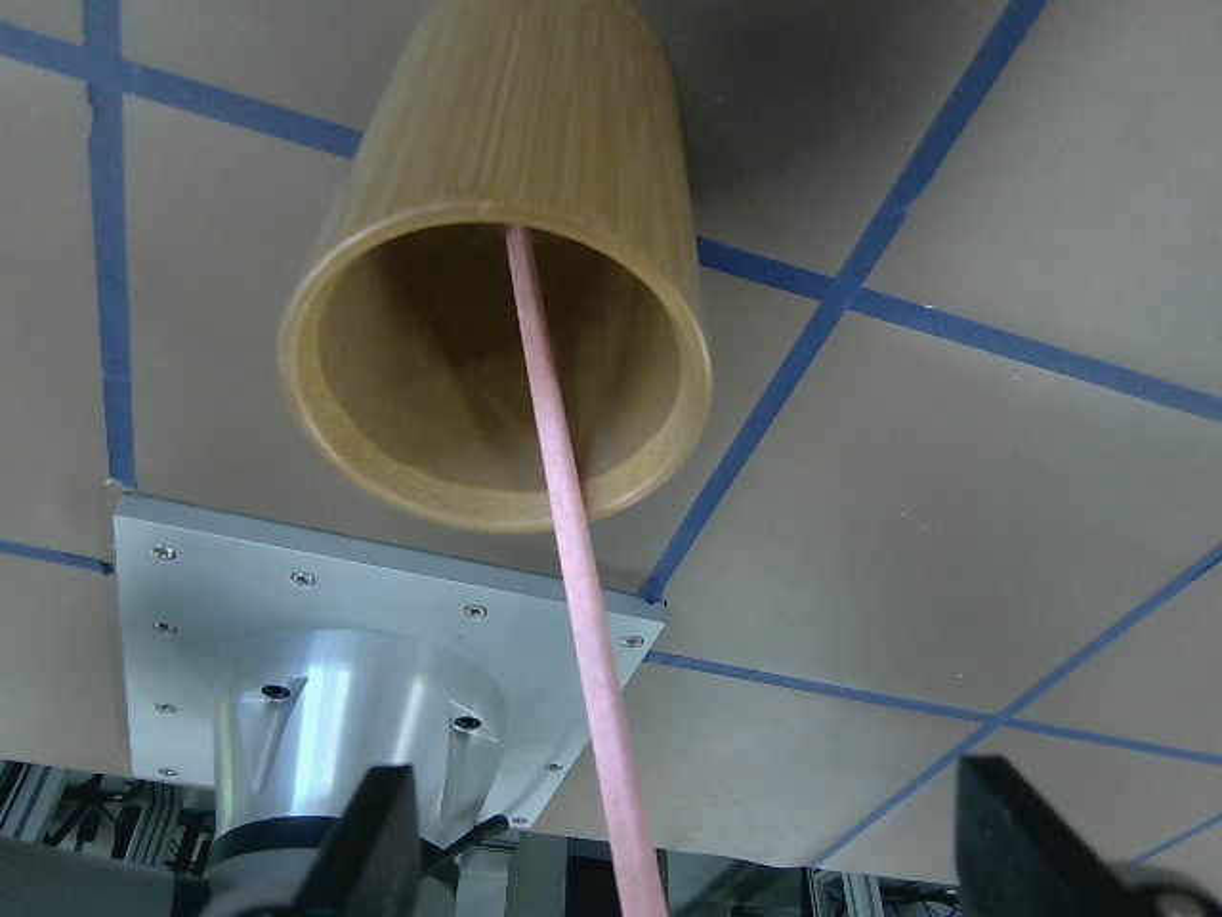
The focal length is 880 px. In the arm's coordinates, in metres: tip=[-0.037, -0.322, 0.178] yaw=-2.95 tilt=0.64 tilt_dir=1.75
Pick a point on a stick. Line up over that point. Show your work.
Stick: at (575, 575)
Where the gripper would land: (652, 268)
Offset right in the picture ≈ -0.019 m
Offset up in the picture ≈ 0.021 m (measured parallel to the ground, though from here the point appears below the landing spot)
Picture right, in the arm's axes = (cos(yaw), sin(yaw)) = (cos(-2.95), sin(-2.95)) = (-0.982, -0.190)
Picture up, in the arm's axes = (-sin(yaw), cos(yaw)) = (0.190, -0.982)
Move = offset right · picture right + offset up · picture up = -0.019 · (-0.982, -0.190) + 0.021 · (0.190, -0.982) = (0.023, -0.017) m
Goal = tip + move = (-0.037, -0.322) + (0.023, -0.017) = (-0.014, -0.339) m
Distance to move = √(0.023² + (-0.017)²) = 0.029 m
Lined up before moving (within 0.02 m)? 0.029 ≥ 0.02, so no
